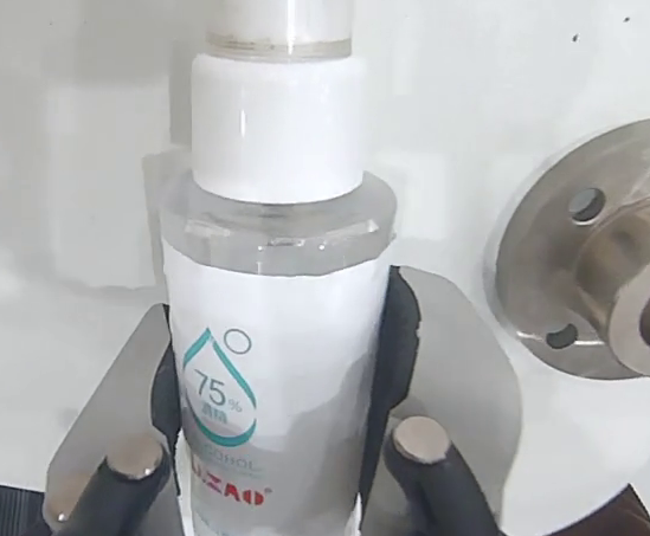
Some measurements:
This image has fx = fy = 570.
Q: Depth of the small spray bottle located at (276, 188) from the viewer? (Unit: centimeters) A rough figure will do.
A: Somewhere near 9 cm.
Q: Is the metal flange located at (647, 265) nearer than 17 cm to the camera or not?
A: Yes.
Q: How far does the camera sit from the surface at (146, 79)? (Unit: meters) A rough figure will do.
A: Looks like 0.10 m.
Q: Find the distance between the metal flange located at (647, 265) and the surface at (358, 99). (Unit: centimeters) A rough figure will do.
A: Straight line: 6 cm.
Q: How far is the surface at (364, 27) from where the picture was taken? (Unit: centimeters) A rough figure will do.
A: About 10 cm from the camera.
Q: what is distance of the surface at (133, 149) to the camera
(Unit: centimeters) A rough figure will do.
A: Around 11 cm.
